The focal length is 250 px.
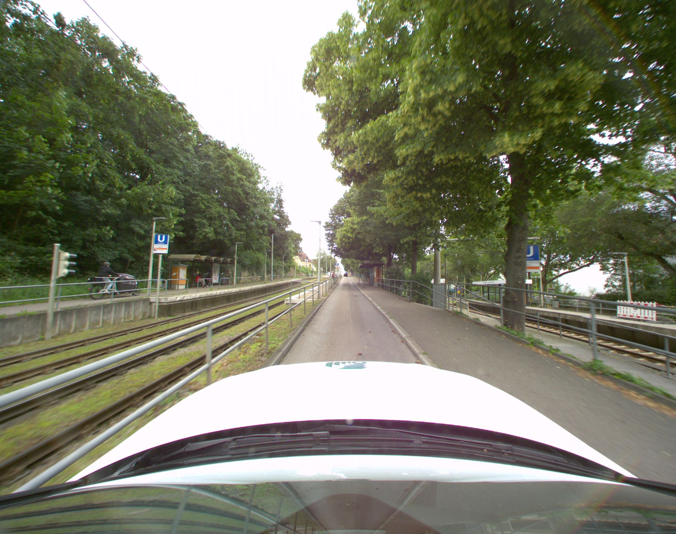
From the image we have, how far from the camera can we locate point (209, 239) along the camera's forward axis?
24779 mm

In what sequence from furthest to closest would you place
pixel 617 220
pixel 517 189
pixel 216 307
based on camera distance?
pixel 617 220 → pixel 216 307 → pixel 517 189

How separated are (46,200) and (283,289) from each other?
26.5 m

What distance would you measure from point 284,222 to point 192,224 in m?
23.3

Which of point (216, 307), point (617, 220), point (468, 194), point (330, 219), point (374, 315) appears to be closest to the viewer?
point (468, 194)

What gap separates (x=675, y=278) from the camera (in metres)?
19.6

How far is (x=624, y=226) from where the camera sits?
20.0 metres

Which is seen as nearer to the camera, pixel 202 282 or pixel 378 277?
pixel 202 282

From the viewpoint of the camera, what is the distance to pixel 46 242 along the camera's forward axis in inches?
553

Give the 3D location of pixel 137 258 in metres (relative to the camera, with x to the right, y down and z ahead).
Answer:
(-16.90, -0.57, 20.80)

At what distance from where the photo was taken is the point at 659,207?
59.4 ft

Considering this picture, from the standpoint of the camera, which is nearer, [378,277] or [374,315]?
[374,315]

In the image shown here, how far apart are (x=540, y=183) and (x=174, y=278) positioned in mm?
22444

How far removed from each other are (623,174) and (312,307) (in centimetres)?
950

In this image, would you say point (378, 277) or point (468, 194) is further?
point (378, 277)

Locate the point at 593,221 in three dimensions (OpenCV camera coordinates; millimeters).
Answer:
(22066, -3816, 22250)

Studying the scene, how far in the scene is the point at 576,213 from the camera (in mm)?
24436

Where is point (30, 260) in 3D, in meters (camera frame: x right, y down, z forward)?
(-15.21, -0.25, 12.31)

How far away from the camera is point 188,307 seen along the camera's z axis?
618 inches

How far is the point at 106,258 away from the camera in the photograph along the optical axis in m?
15.1

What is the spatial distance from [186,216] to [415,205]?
2382cm

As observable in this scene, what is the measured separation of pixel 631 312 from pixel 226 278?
31.9m

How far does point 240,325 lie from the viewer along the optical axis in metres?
11.5
